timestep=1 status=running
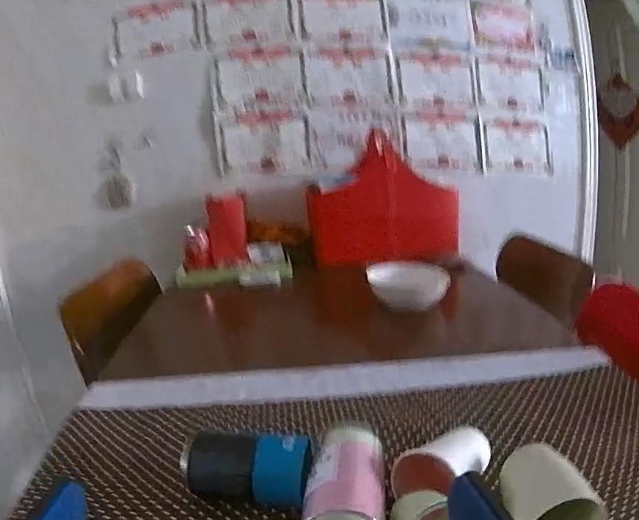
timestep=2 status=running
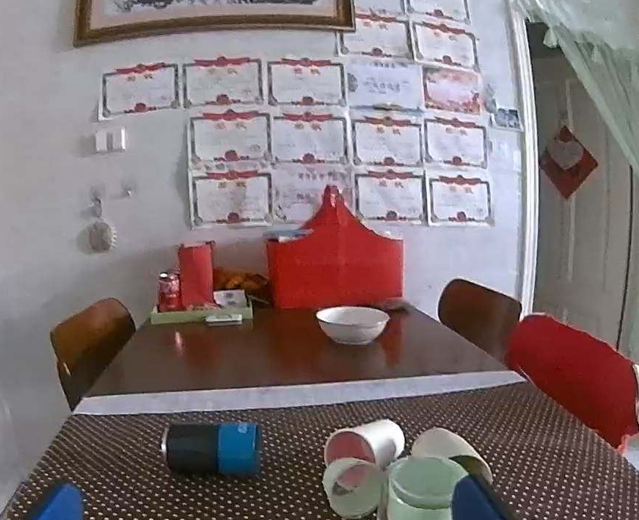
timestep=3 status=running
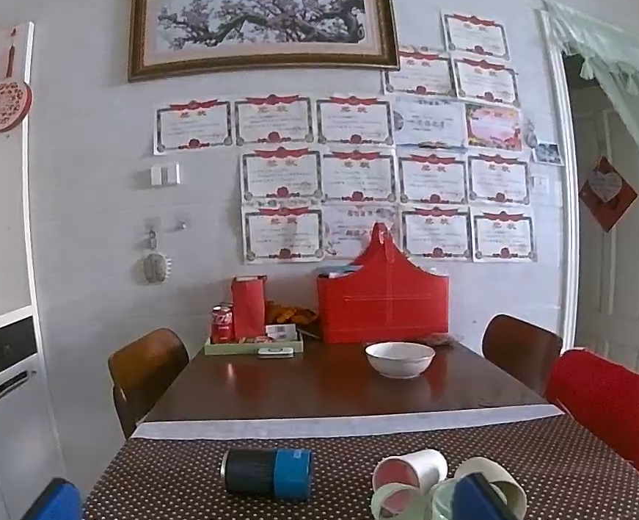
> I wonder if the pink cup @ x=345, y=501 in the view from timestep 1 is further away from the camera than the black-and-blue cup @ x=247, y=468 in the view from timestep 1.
No.
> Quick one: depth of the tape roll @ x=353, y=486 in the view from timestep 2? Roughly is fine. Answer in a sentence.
That's 45 cm.
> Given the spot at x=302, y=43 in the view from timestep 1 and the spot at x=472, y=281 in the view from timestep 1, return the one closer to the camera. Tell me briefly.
the spot at x=472, y=281 in the view from timestep 1
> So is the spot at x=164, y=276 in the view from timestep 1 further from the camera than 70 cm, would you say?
Yes.
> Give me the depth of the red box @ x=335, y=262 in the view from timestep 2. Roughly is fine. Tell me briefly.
Looks like 141 cm.
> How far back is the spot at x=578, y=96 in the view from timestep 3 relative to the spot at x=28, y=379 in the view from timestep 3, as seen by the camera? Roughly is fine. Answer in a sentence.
My estimate is 100 cm.
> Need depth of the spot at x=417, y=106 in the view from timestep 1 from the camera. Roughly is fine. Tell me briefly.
139 cm from the camera.
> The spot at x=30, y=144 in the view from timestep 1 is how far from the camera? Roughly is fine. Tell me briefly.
Around 128 cm.
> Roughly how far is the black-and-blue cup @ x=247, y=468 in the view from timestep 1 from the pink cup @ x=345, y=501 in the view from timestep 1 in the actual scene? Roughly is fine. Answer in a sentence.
My estimate is 10 cm.
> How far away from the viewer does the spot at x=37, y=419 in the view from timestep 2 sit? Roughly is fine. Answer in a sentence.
It's roughly 149 cm from the lens.
